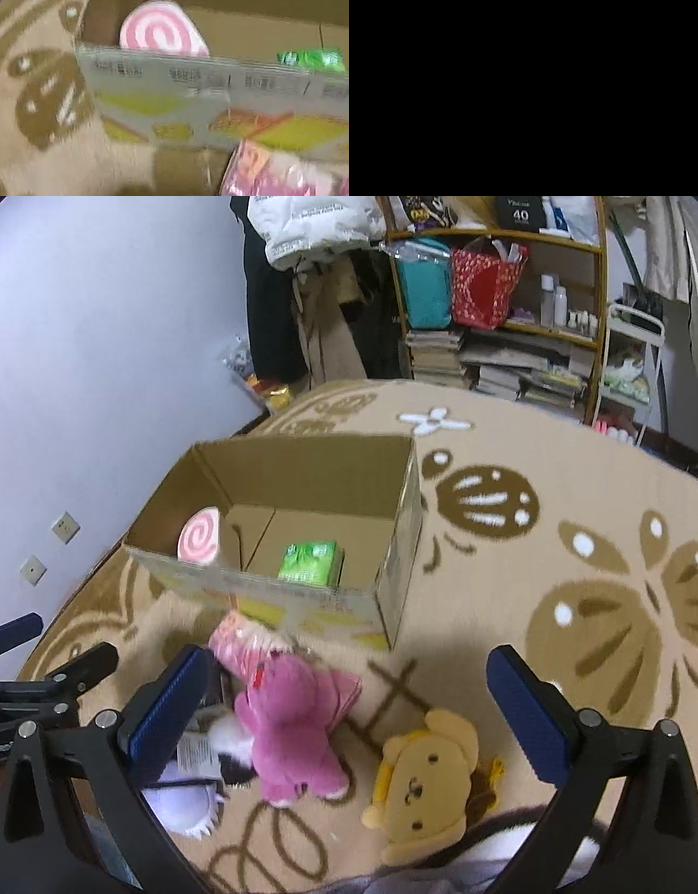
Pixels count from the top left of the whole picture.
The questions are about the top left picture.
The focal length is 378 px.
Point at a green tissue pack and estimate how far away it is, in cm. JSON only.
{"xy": [314, 58], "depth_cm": 26.6}
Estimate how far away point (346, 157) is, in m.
0.25
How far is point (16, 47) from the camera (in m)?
0.35
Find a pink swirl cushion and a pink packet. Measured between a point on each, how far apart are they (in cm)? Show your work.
Pink swirl cushion: at (162, 32), depth ≈ 25.4 cm
Pink packet: at (272, 191), depth ≈ 22.4 cm
Offset in the image plane ≈ 12.4 cm
Depth offset = 25.4 - 22.4 = 3.0 cm
Straight-line distance = √(offset in the image plane² + depth offset²) = √(12.4² + 3.0²) = 12.8 cm
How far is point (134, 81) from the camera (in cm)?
20.1
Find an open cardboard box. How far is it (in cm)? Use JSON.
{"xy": [281, 114], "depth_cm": 21.0}
